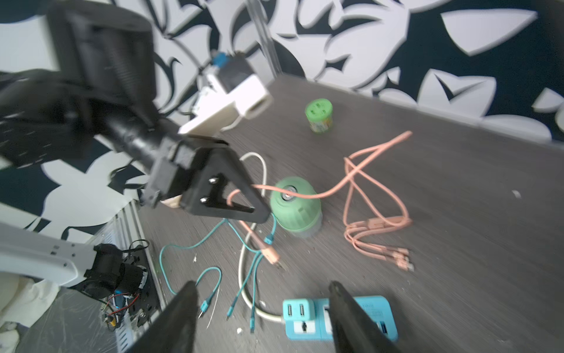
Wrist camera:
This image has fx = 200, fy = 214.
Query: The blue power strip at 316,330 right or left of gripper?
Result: right
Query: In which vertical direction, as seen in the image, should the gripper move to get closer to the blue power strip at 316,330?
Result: down
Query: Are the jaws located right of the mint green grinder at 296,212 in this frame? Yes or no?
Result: No
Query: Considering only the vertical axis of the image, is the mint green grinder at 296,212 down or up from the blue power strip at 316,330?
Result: up
